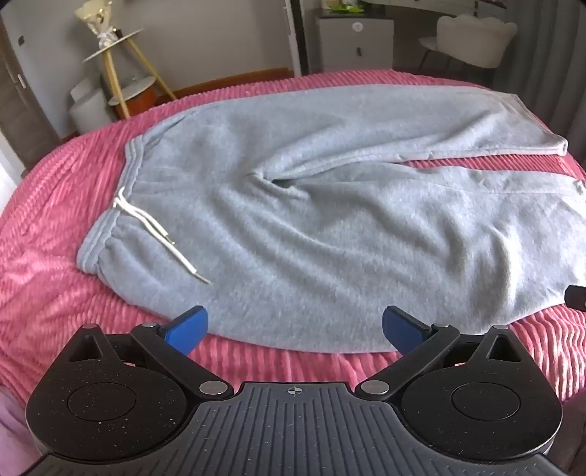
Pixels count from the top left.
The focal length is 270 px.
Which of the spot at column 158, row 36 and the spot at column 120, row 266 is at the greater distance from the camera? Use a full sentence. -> Of the spot at column 158, row 36 and the spot at column 120, row 266, the more distant from the viewpoint is the spot at column 158, row 36.
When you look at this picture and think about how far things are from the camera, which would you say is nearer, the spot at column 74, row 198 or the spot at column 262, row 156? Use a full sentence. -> For the spot at column 74, row 198 versus the spot at column 262, row 156, closer to the camera is the spot at column 262, row 156.
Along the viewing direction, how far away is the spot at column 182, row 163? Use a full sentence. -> The depth of the spot at column 182, row 163 is 42 centimetres.
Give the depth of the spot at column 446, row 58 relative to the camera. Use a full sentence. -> The distance between the camera and the spot at column 446, row 58 comes out to 113 centimetres.
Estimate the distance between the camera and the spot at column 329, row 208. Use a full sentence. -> From the viewpoint of this photo, the spot at column 329, row 208 is 33 centimetres away.
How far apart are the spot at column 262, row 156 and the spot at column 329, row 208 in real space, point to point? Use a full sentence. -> The real-world distance between the spot at column 262, row 156 and the spot at column 329, row 208 is approximately 13 centimetres.
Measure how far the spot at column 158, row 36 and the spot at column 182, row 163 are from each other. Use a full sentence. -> The spot at column 158, row 36 and the spot at column 182, row 163 sit about 167 centimetres from each other.
